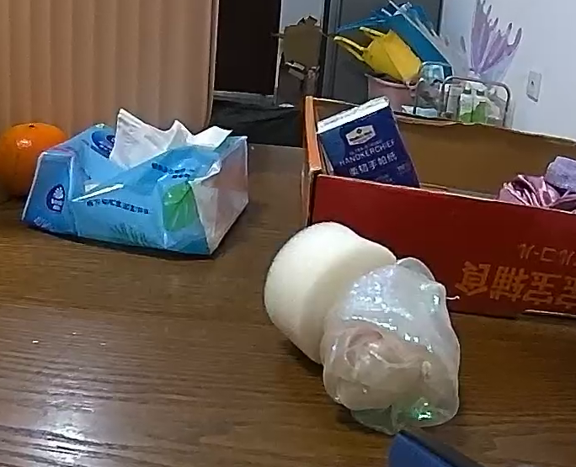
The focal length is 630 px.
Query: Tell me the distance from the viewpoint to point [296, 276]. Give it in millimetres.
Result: 274 millimetres from the camera.
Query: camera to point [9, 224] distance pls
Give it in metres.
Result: That's 0.40 metres.
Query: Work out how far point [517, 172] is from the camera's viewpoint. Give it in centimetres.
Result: Maybe 55 centimetres.
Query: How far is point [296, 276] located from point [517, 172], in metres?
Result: I get 0.35 metres.
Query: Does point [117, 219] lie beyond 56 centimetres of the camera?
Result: No.
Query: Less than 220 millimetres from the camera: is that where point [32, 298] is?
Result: No.
